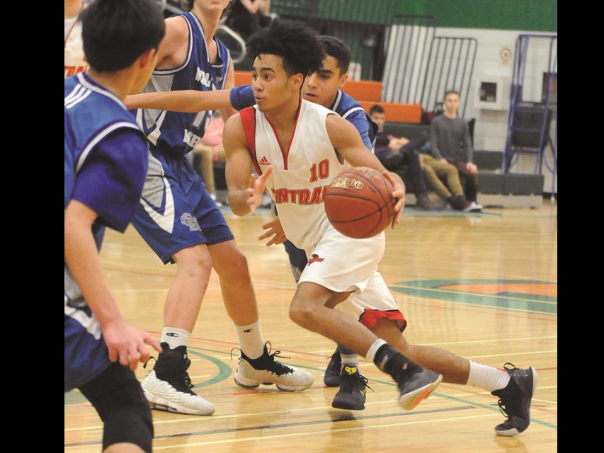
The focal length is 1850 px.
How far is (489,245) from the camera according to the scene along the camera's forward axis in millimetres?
20560

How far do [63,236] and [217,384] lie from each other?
188 inches

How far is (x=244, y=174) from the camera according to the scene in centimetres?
761

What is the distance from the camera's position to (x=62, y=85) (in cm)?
366

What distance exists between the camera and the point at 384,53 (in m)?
35.9

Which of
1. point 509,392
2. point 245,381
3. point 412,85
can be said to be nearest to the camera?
point 509,392

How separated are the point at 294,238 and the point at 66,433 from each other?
5.79 ft

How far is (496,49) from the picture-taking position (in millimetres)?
36179

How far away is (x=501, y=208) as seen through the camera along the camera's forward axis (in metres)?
32.1

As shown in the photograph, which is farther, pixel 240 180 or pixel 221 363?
pixel 221 363

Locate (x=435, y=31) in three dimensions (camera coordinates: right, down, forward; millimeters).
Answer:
(2583, -3785, 35943)

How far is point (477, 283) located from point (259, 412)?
7.70m

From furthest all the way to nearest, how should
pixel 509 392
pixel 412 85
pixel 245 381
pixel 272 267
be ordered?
pixel 412 85
pixel 272 267
pixel 245 381
pixel 509 392

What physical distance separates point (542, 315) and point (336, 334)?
5.65m

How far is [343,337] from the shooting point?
695 cm

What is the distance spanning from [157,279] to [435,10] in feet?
77.2

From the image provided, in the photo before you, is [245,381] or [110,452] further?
[245,381]

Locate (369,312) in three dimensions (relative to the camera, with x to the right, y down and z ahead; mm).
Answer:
(273, 350, 7533)

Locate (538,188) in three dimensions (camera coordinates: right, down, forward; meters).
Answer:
(4.13, -0.66, 32.38)

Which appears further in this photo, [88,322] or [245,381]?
[245,381]

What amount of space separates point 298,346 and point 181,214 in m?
2.53

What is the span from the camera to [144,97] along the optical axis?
25.0 feet

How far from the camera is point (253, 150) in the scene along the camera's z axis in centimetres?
790
